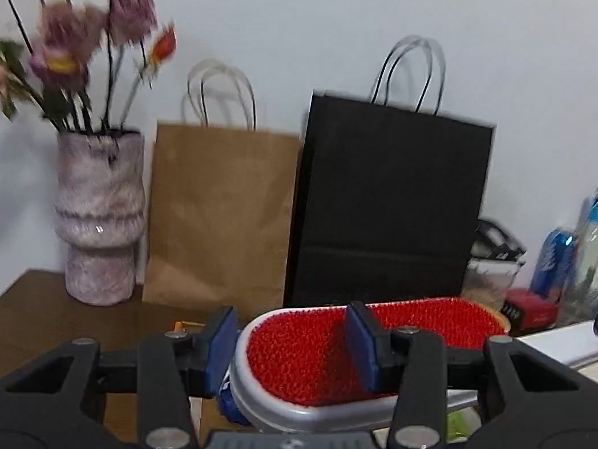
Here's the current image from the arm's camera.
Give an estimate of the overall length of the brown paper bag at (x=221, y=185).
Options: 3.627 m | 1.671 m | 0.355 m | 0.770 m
0.355 m

